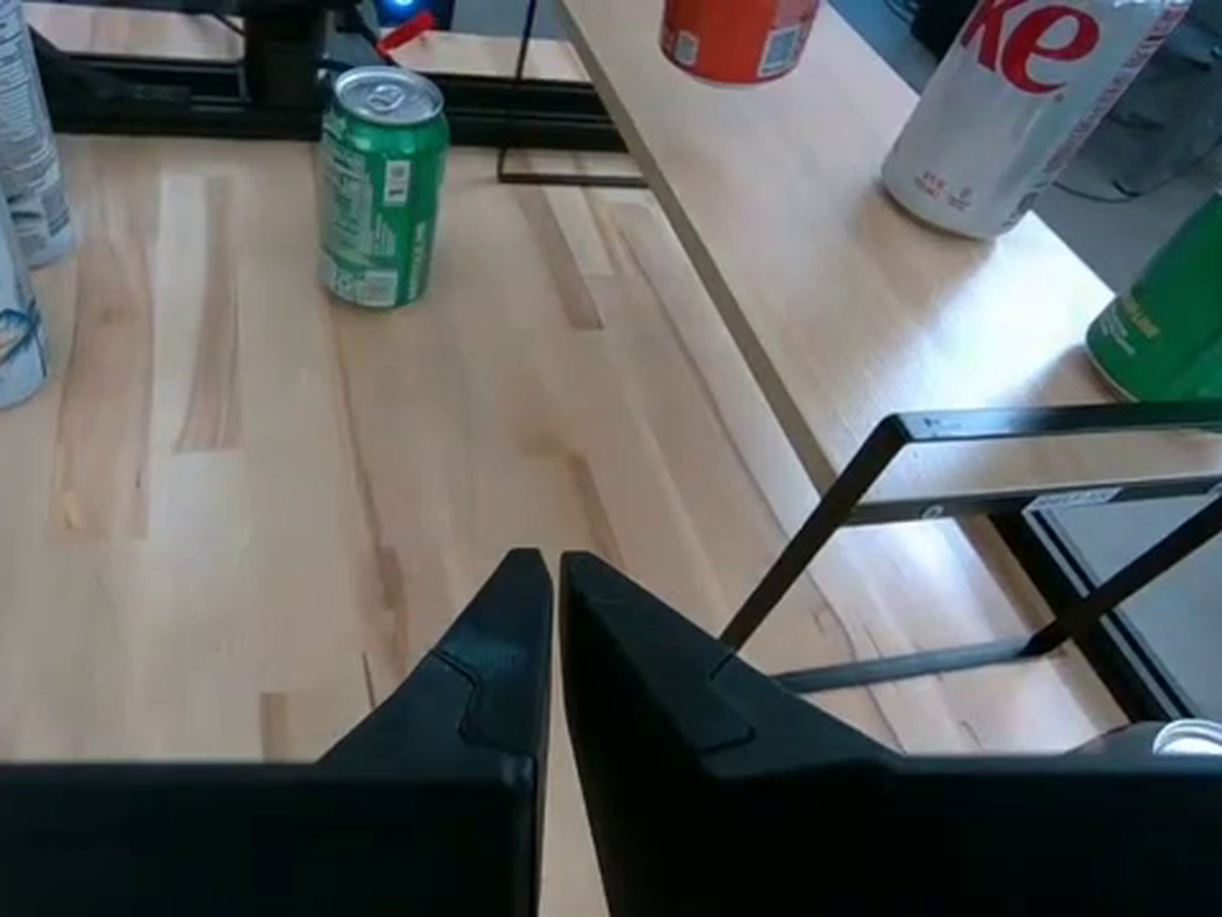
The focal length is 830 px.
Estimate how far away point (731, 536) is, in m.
0.43
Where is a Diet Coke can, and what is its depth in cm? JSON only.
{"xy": [1047, 54], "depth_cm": 30.8}
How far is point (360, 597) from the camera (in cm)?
37.0
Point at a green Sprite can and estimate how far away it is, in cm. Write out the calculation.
Pixel: (385, 136)
Edges: (368, 306), (391, 71)
Apparent size = √((391 − 368)² + (306 − 71)²) = 236 px
Actual size ≈ 12.5 cm
Distance from the camera = focal length × actual size / apparent size = 830 × 12.5 / 236 = 44.0 cm
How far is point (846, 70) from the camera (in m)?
0.48
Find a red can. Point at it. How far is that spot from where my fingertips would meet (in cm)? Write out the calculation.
Where the fingertips would meet: pixel (571, 592), depth ≈ 10.9 cm
Red can: pixel (731, 39), depth ≈ 34.6 cm
Forward = object depth − fingertip depth = 34.6 − 10.9 = 23.7 cm
Right of the fingertips ≈ 9.1 cm
Down from the fingertips ≈ -19.1 cm
Distance = √(forward² + right² + down²) = √(23.7² + 9.1² + (-19.1)²) = 31.8 cm
